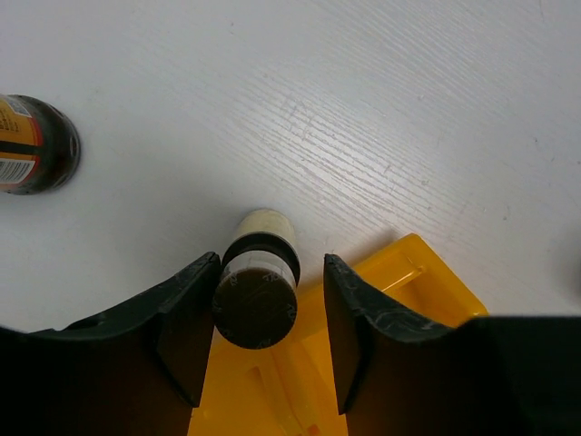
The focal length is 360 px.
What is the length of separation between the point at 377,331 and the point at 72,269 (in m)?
0.265

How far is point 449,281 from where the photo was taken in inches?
8.24

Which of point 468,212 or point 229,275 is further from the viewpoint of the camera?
point 468,212

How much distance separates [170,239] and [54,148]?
0.310 ft

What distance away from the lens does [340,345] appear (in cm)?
10.3

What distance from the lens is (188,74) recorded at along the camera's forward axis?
9.91 inches

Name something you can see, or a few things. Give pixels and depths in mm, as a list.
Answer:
- white table (363,109): 256 mm
- yellow label (16,130): 197 mm
- yellow plastic four-compartment tray (408,273): 225 mm

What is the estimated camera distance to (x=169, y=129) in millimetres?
256

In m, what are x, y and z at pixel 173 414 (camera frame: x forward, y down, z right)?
(0.089, 0.049, -0.028)

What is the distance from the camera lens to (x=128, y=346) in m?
0.063

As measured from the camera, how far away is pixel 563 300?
0.898 ft

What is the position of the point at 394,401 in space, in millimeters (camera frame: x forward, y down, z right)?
(61, 31, 19)

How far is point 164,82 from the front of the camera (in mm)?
252

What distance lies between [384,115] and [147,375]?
0.236 m

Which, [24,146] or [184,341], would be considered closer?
[184,341]

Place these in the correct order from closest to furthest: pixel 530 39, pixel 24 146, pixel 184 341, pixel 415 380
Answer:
pixel 415 380
pixel 184 341
pixel 24 146
pixel 530 39

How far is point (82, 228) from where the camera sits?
26.2 cm

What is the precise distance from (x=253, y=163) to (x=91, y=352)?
8.53 inches
